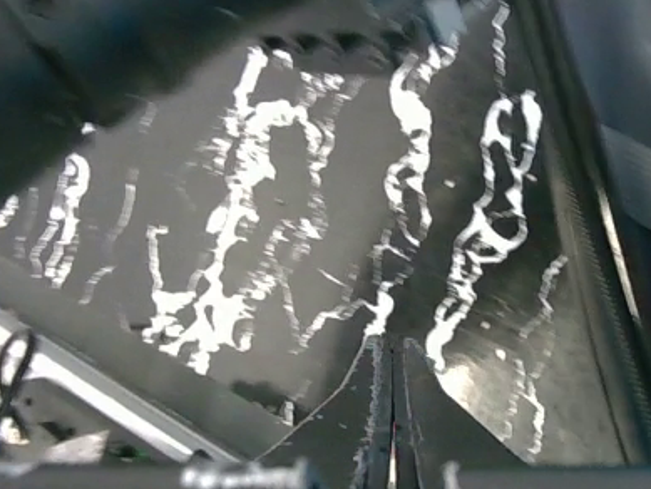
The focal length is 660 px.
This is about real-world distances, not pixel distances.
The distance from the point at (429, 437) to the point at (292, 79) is 12.0 inches.
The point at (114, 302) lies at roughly 16.3 inches from the camera.
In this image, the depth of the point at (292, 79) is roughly 14.5 inches.
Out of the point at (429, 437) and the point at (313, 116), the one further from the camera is the point at (313, 116).
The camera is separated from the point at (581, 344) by 11.1 inches.
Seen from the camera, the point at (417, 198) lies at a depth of 12.8 inches.
